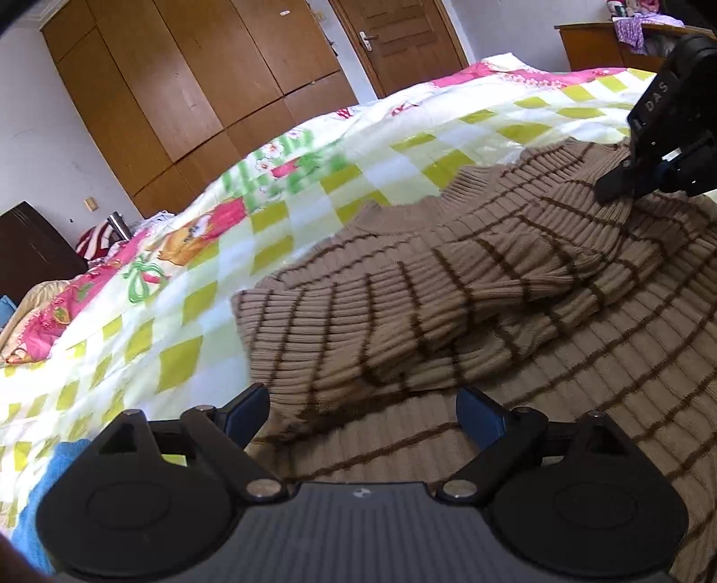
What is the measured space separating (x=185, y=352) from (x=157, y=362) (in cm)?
4.7

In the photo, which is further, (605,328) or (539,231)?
(539,231)

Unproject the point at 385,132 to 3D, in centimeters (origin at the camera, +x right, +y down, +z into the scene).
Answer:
(3.7, -26.9, 45.4)

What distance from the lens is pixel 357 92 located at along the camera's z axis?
2.221 metres

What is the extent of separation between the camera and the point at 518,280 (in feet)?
0.548

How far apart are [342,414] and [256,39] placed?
2.227m

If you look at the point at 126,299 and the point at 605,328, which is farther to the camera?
the point at 126,299

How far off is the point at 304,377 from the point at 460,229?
15.9 cm

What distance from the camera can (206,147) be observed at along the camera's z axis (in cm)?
178.3

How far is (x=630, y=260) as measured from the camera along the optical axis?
150 millimetres

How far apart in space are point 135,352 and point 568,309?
448 millimetres

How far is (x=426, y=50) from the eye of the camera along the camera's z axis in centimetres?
209.7

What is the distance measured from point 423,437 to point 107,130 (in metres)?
2.521

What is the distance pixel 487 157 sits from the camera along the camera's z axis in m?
0.324

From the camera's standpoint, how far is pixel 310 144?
81.6 cm

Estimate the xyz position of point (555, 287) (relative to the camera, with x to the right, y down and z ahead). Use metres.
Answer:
(0.104, -0.013, 0.157)

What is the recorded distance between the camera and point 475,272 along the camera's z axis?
18.8 cm

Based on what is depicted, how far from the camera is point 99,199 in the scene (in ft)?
4.907

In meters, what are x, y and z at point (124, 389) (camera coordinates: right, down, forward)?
(-0.261, 0.085, 0.296)

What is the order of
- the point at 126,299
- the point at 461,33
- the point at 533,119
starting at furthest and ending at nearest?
the point at 461,33 > the point at 126,299 > the point at 533,119

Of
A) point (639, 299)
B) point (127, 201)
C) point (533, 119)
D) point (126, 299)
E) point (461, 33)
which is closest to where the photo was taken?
point (639, 299)

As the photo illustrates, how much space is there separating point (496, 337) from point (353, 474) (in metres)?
0.097

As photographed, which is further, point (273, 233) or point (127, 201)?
point (127, 201)
